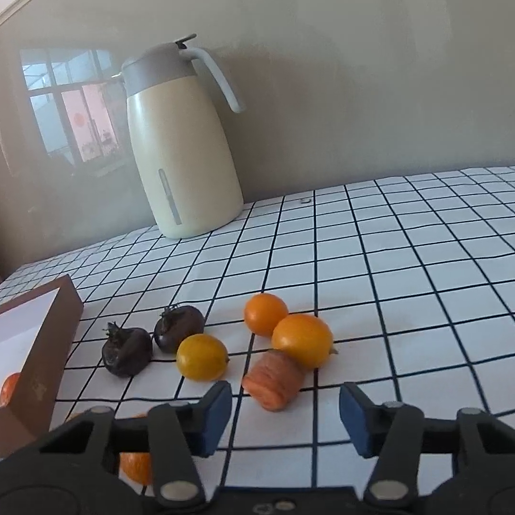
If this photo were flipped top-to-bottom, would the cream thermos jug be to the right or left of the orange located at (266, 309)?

Left

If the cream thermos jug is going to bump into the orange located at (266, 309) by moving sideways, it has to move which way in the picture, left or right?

Right

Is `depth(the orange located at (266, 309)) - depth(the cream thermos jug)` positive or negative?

Negative

